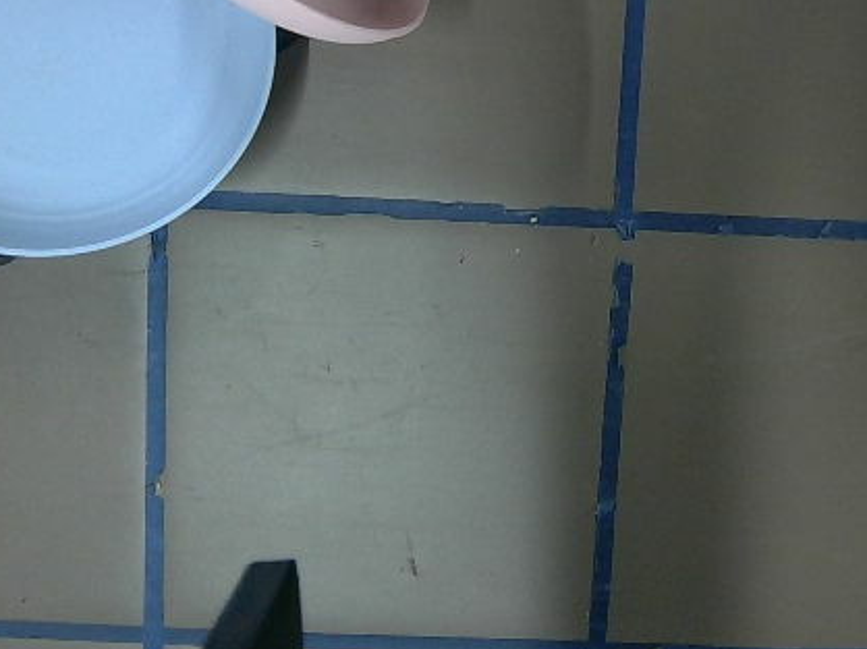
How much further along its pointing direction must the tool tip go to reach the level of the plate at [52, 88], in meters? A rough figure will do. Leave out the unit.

0.32

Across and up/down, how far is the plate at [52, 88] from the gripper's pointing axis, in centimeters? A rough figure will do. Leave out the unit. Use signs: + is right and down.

-24, -9

